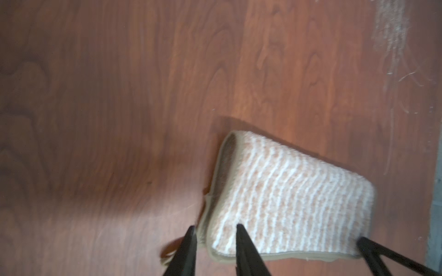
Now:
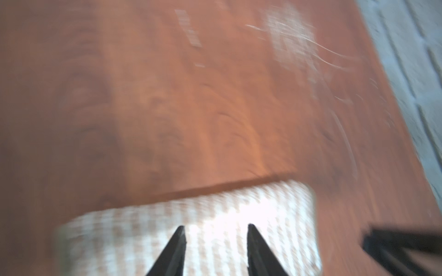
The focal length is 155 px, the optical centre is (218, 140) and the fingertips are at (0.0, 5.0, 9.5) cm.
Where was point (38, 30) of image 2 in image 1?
out of view
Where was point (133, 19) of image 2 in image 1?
out of view
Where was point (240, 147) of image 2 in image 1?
[319, 92]
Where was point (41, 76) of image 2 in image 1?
out of view
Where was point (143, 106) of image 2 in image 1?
[268, 7]
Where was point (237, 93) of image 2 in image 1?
[333, 45]
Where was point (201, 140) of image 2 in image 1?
[296, 65]
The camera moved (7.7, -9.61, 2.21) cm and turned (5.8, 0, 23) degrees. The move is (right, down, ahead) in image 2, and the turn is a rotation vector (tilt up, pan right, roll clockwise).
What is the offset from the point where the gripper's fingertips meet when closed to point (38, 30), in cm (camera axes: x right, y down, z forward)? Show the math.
In image 1: out of view, so can't triangulate
Depth ≈ 14.1 cm
Right of the camera ≈ -16.4 cm
Down from the camera ≈ -9.4 cm
Offset = (right, down, depth) − fingertips = (-16.4, -9.4, 14.1) − (0.0, 5.0, 9.5) = (-16.4, -14.4, 4.6) cm
Between the fingers? no
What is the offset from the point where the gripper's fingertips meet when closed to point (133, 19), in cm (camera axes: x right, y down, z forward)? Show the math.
In image 1: out of view, so can't triangulate
Depth ≈ 17.4 cm
Right of the camera ≈ -9.5 cm
Down from the camera ≈ -12.8 cm
Offset = (right, down, depth) − fingertips = (-9.5, -12.8, 17.4) − (0.0, 5.0, 9.5) = (-9.5, -17.8, 7.9) cm
Between the fingers? no
